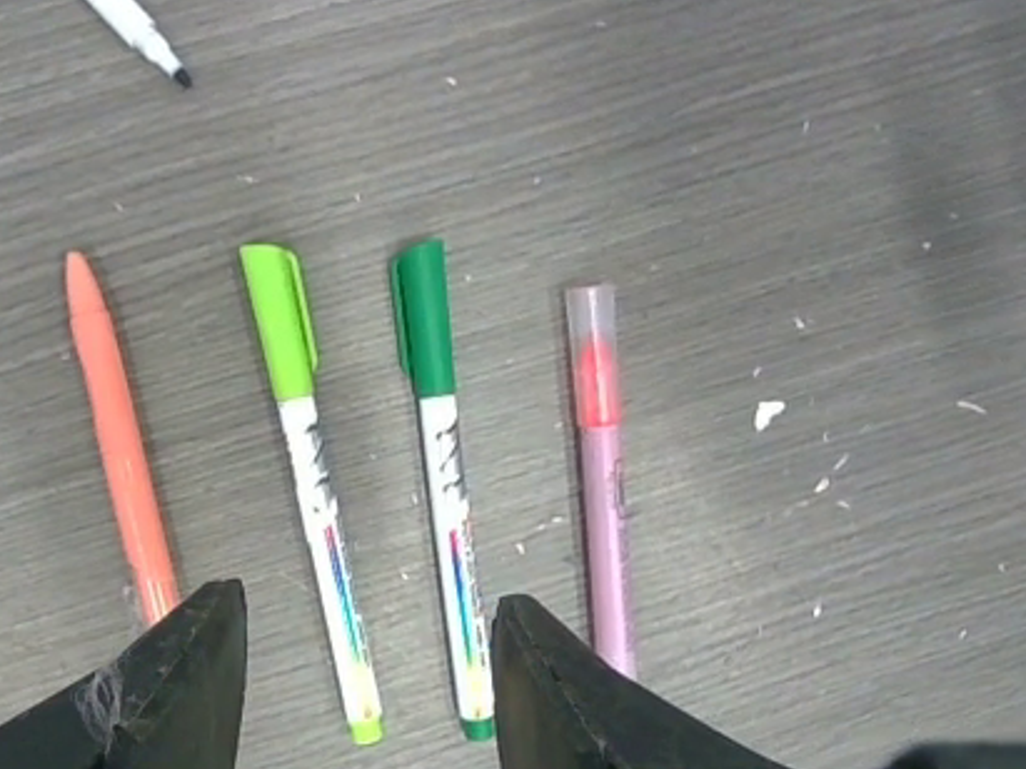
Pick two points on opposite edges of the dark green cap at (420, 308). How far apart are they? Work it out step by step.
Physical size ~ 4.0 cm
Edges: (415, 247), (429, 396)
Apparent size = sqrt((429 - 415)**2 + (396 - 247)**2) = 150 px
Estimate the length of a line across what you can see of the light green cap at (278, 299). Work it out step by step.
Physical size ~ 4.0 cm
Edges: (265, 245), (303, 395)
Apparent size = sqrt((303 - 265)**2 + (395 - 245)**2) = 155 px
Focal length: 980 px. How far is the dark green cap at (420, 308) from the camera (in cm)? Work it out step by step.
Depth = focal length * physical size / apparent size = 980 * 4.0 / 150 = 26.1 cm
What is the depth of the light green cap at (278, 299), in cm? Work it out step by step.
Depth = focal length * physical size / apparent size = 980 * 4.0 / 155 = 25.3 cm
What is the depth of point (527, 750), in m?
0.110
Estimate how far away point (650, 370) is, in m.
0.281
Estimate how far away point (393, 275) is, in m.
0.267
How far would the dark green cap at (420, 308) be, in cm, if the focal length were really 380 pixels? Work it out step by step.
Depth = focal length * physical size / apparent size = 380 * 4.0 / 150 = 10.1 cm
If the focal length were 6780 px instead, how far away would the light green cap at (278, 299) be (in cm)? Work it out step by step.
Depth = focal length * physical size / apparent size = 6780 * 4.0 / 155 = 175.0 cm
